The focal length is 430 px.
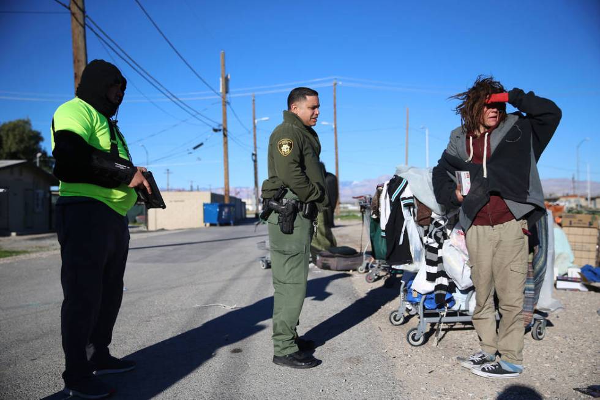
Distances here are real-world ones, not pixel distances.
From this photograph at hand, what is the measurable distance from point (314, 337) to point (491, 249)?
6.11 feet

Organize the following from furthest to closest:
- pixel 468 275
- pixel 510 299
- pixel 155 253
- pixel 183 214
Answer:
pixel 183 214
pixel 155 253
pixel 468 275
pixel 510 299

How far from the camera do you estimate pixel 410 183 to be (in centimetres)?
448

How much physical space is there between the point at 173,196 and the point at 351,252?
101 feet

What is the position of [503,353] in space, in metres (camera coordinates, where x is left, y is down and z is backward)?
(-1.55, 1.17, -3.26)

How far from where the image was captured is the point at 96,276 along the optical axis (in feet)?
9.02

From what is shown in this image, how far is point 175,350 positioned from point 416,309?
2.29m

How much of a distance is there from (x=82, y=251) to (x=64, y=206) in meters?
0.31

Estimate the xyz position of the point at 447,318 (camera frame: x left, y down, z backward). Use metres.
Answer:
(-1.39, 1.11, -4.00)

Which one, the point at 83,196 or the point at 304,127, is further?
the point at 304,127

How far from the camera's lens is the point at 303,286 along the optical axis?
3.47 metres

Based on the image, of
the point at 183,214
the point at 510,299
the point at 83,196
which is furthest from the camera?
the point at 183,214

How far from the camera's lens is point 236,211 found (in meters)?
45.2

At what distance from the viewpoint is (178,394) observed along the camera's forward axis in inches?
113

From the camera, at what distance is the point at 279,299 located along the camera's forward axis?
349 centimetres

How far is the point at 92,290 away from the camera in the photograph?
2.73 meters

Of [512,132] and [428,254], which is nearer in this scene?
[512,132]

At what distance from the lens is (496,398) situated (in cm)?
281

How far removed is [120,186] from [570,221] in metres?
8.73

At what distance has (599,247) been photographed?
8297 millimetres

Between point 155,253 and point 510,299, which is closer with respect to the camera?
point 510,299

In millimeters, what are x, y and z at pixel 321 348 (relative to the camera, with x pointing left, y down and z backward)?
(-194, 1329, -3818)

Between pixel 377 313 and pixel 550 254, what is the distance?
1.96 meters
